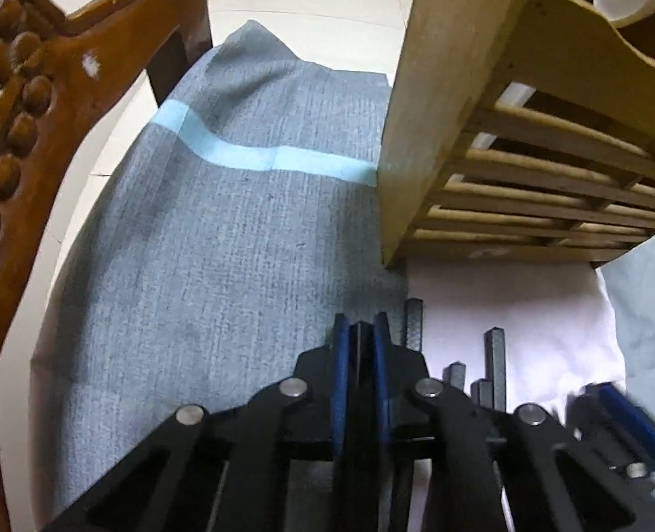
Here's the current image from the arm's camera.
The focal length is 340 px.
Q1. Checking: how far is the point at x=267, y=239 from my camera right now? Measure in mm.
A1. 149 mm.

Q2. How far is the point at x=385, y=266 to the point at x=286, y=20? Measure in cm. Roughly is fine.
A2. ~116 cm

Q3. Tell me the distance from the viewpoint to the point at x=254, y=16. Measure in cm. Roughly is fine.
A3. That's 92 cm.

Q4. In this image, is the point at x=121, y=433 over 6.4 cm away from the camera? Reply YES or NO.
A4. YES

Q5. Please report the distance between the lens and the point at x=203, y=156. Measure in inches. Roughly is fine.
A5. Maybe 6 in.

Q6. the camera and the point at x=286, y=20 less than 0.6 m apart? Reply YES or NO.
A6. NO

